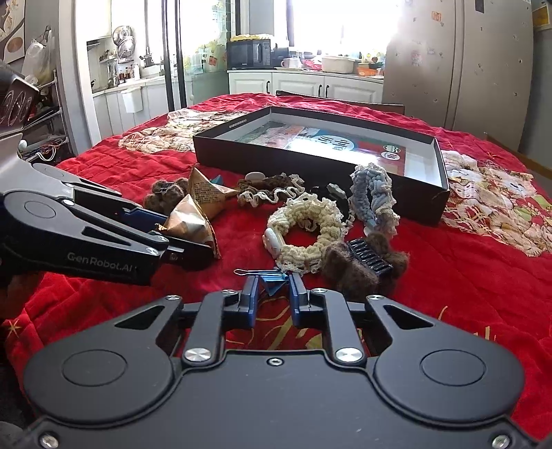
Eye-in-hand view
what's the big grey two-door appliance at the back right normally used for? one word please refrigeration
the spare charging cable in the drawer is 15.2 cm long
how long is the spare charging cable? the spare charging cable is 15.2 cm long.
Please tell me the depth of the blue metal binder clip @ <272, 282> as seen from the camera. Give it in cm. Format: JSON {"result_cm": 14.1}
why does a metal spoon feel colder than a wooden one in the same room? metal conducts heat away from your hand faster than wood does, so it feels colder.
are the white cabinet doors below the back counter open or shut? they're shut
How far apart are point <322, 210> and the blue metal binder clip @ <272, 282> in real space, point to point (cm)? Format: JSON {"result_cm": 8.2}
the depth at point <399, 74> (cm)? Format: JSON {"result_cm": 112.9}
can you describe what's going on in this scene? a table with a red patterned cloth holds a small pile of hair scrunchies and other little items, with a dark shallow box or framed board behind them. a black gripper reaches in from the bottom and another dark robotic arm comes in from the left. there's a kitchen in the background with white cabinets, a bright window and a large grey fridge.
